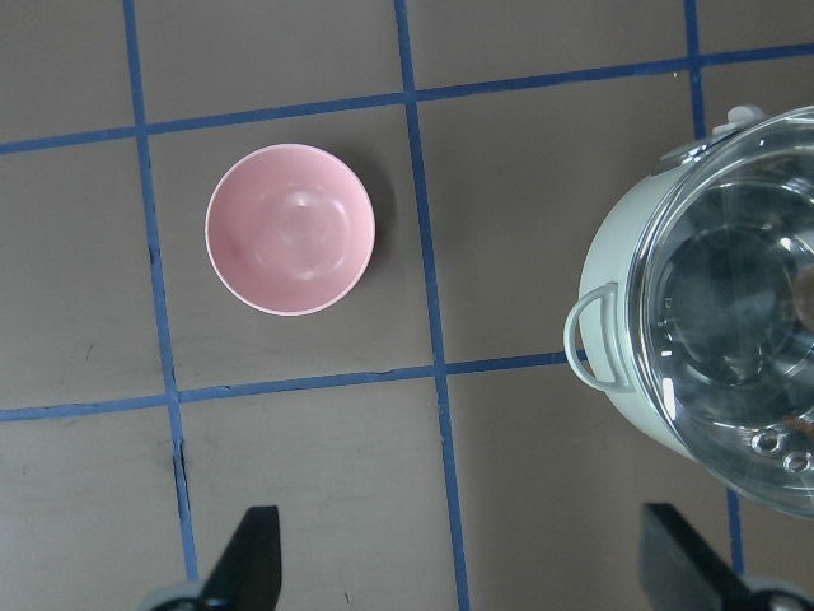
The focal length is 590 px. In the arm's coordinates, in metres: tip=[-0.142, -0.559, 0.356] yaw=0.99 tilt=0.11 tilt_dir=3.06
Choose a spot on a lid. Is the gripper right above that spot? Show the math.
Lid: pixel (721, 276)
Where the gripper would land: (445, 368)
Offset right in the picture ≈ 0.212 m
Offset up in the picture ≈ 0.076 m
Picture right, in the arm's axes = (cos(yaw), sin(yaw)) = (cos(0.99), sin(0.99)) = (0.549, 0.836)
Picture up, in the arm's axes = (-sin(yaw), cos(yaw)) = (-0.836, 0.549)
Move = offset right × picture right + offset up × picture up = 0.212 × (0.549, 0.836) + 0.076 × (-0.836, 0.549) = (0.053, 0.219) m
New position = tip + move = (-0.142, -0.559) + (0.053, 0.219) = (-0.089, -0.340) m
Distance to move = √(0.053² + 0.219²) = 0.225 m
Lined up (within 0.02 m)? 0.225 ≥ 0.02, so no
